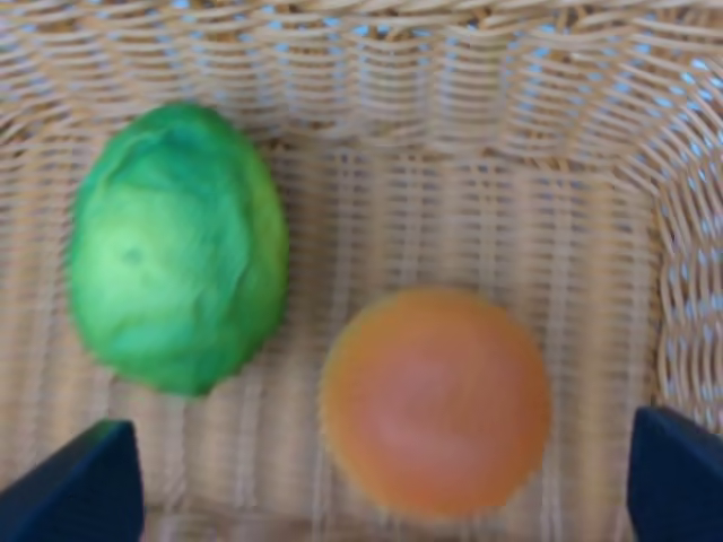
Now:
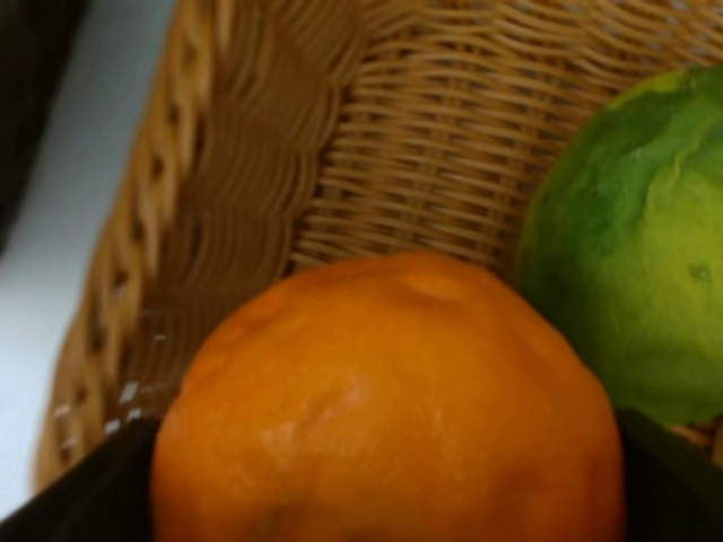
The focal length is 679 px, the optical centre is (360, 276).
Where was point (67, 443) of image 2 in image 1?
out of view
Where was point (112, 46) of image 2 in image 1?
out of view
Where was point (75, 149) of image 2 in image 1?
out of view
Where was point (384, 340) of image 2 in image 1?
out of view
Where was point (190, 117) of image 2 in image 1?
out of view
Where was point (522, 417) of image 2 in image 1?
out of view
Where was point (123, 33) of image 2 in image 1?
out of view
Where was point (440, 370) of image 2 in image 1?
out of view
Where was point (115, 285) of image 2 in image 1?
out of view
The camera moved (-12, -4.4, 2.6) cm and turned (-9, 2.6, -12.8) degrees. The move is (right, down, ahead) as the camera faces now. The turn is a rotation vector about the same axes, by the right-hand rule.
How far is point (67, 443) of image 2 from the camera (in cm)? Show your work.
Same point in image 1: out of view, so can't triangulate
Estimated depth ≈ 15.1 cm
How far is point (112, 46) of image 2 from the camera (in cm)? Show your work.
Same point in image 1: out of view, so can't triangulate
Estimated depth ≈ 21.4 cm
